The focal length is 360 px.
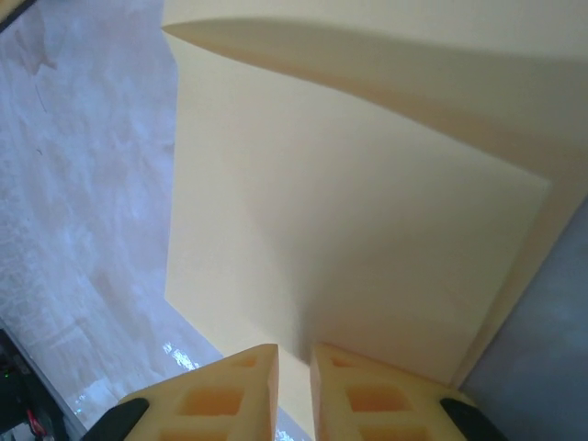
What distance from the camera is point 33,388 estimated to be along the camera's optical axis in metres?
0.367

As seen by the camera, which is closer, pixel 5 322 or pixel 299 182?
pixel 299 182

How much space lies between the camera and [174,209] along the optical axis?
0.371ft

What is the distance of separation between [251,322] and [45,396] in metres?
0.374

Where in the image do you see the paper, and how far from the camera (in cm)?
(349,231), 7.4 cm

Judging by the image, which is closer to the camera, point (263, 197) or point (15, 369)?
point (263, 197)

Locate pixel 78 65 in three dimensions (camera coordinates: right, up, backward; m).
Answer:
(-0.079, 0.058, -0.130)

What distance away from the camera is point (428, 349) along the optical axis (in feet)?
0.227

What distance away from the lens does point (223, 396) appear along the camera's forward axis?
0.071m

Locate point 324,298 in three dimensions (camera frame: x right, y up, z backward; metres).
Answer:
(0.007, -0.017, -0.083)

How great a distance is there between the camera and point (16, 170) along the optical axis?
0.210 meters

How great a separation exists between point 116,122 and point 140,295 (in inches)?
2.61

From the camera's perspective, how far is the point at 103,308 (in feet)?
0.569

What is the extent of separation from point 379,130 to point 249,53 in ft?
0.117

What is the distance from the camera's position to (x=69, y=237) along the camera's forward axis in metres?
0.179

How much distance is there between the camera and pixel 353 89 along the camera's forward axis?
0.066m

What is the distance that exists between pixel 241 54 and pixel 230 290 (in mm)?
63

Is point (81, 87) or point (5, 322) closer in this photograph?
point (81, 87)
